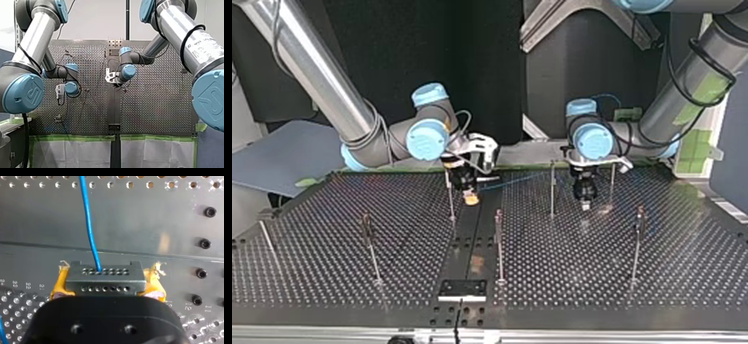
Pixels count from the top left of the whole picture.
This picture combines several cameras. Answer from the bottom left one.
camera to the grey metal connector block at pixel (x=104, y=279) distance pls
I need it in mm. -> 112
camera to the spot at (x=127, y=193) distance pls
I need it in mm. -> 223
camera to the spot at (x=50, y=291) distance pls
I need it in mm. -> 274
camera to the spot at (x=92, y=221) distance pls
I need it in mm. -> 239
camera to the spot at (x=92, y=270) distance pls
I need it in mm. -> 120
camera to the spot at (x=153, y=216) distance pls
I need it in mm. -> 222
